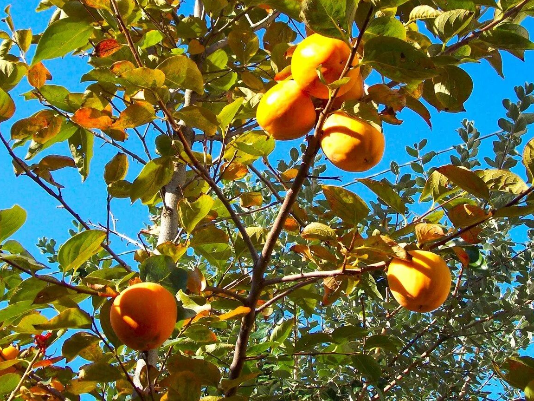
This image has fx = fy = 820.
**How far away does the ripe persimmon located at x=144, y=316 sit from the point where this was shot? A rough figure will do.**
92 centimetres

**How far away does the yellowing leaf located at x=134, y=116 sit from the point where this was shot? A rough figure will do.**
101 centimetres

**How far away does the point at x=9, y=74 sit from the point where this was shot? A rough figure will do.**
116 centimetres

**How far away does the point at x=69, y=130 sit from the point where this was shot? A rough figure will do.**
120 centimetres

